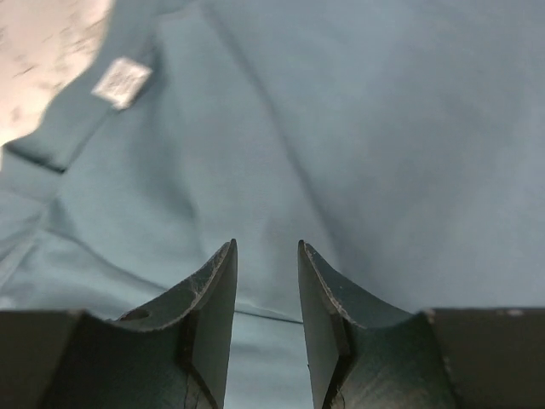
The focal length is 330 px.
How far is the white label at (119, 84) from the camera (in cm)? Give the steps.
Physical span ≈ 2.8 cm
Endpoints: (109, 100), (135, 61)
Span in the image = √((135 − 109)² + (100 − 61)²) = 47 px
Depth = focal length × physical span ÷ span in the image = 330 × 2.8 ÷ 47 = 19.7 cm
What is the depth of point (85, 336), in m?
0.04
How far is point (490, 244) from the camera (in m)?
0.21
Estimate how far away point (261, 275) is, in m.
0.21
